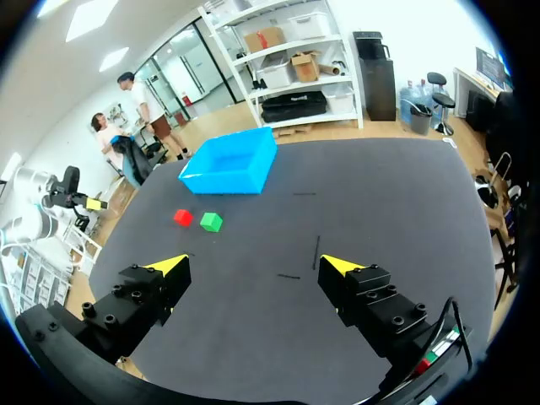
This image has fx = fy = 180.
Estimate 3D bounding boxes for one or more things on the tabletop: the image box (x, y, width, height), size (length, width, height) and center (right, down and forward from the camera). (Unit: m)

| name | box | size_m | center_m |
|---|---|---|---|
| green cube | [200, 213, 23, 19] | [0.039, 0.031, 0.027] | [-0.120, 0.046, 0.361] |

